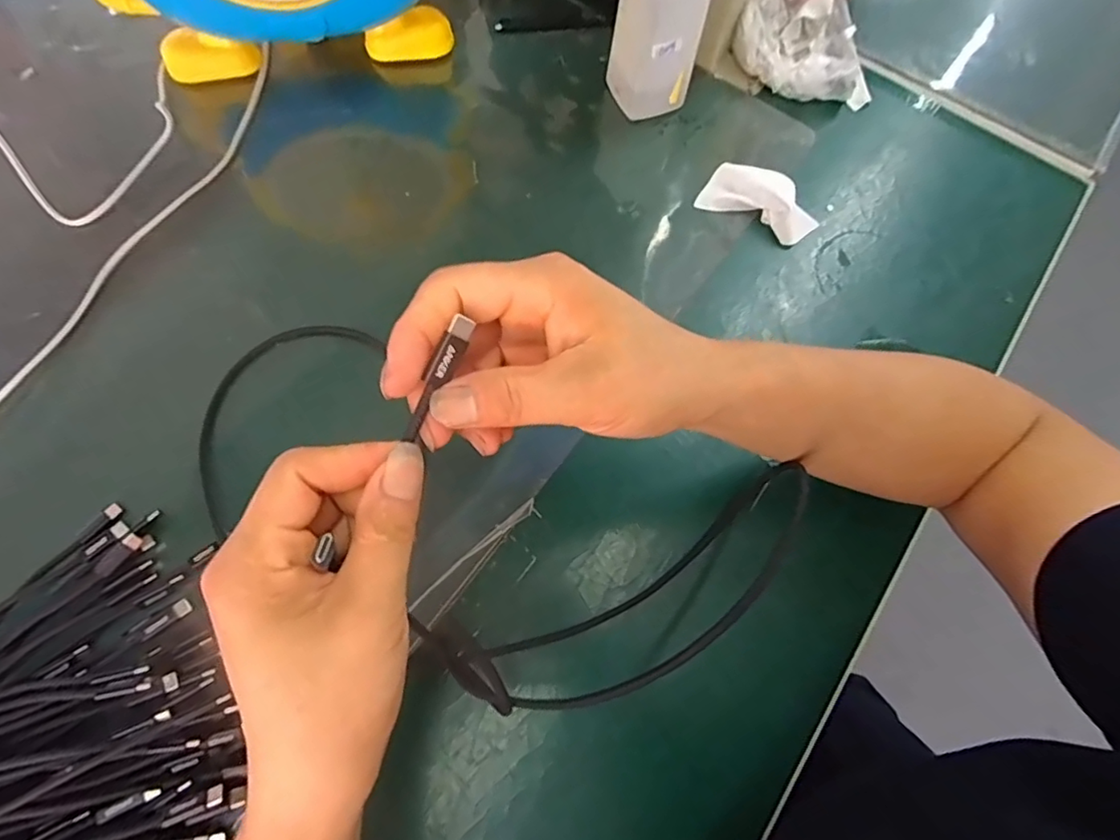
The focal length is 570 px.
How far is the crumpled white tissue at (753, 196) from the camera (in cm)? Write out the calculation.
Edges: (710, 178), (818, 225)
Actual size ≈ 9.2 cm
Size in the image = √((818 − 710)² + (225 − 178)²) = 118 px
Distance = focal length × actual size / size in the image = 570 × 9.2 / 118 = 44.4 cm
